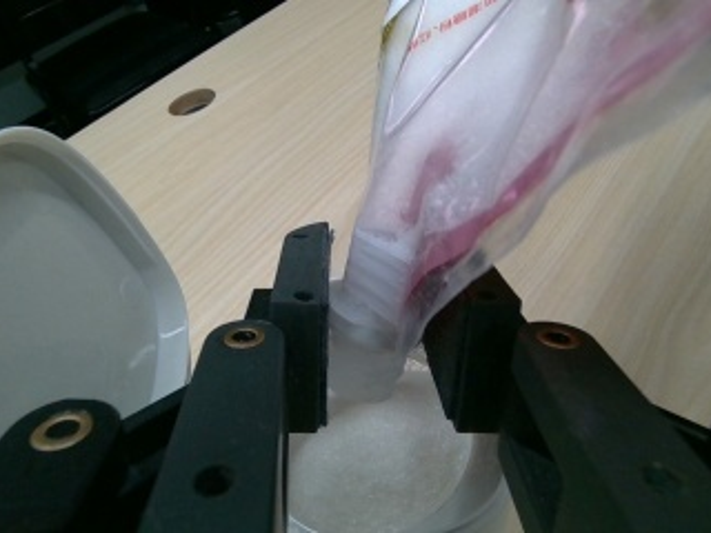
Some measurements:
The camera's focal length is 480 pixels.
Which is further into the scene, the point at column 545, row 227 or the point at column 301, row 289? Reply in plain English.
Probably the point at column 545, row 227.
Which is further into the scene, the point at column 694, row 272 or the point at column 29, row 260? Reply in plain English.
Probably the point at column 694, row 272.
Which is further into the scene, the point at column 207, row 280 or the point at column 132, row 478? Reply in plain English.
Probably the point at column 207, row 280.
